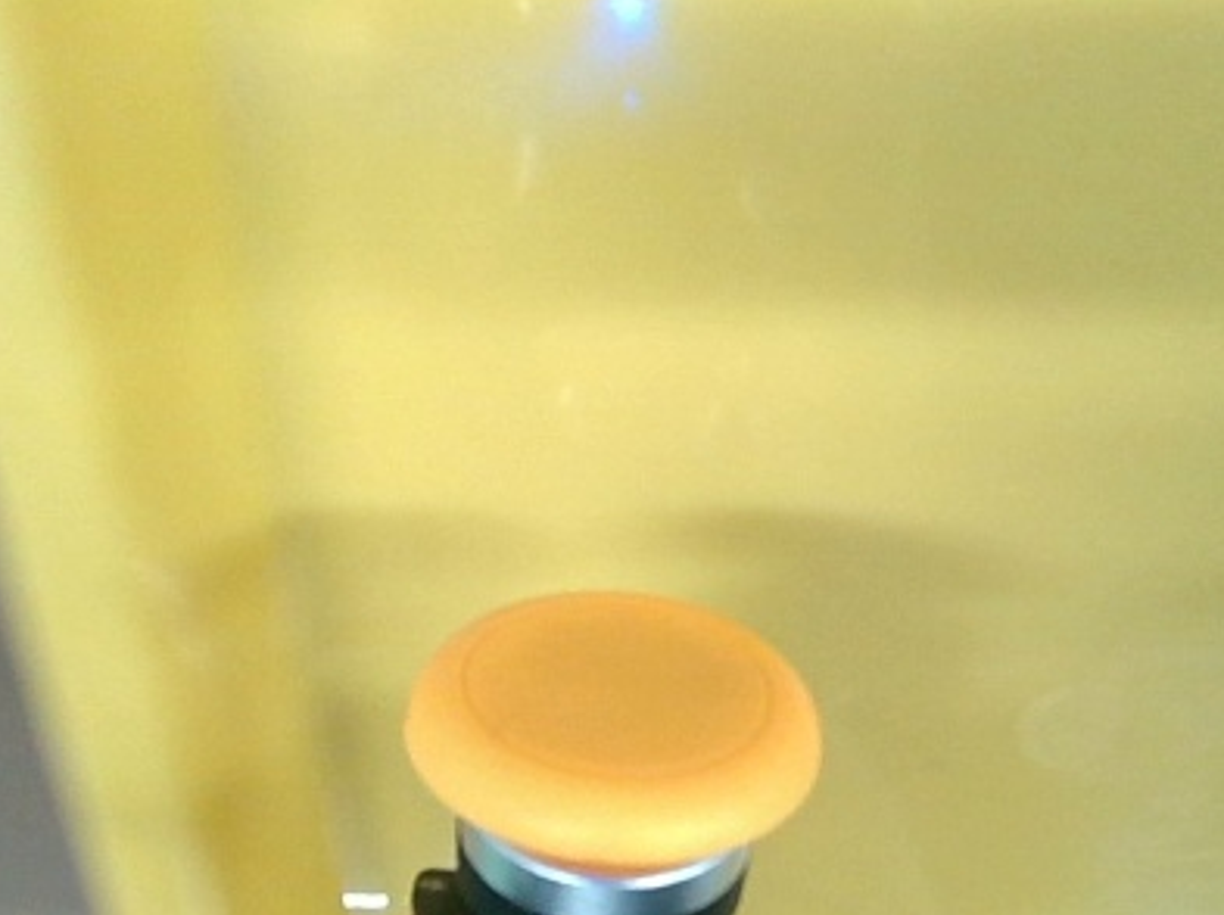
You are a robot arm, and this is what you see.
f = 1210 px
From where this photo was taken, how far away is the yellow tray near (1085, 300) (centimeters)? ~15.2 centimeters
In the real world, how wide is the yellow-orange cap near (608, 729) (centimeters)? ~4.1 centimeters
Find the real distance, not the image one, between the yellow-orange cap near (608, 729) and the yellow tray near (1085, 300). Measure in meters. ~0.086 meters
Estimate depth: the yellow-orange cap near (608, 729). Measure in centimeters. ~11.7 centimeters
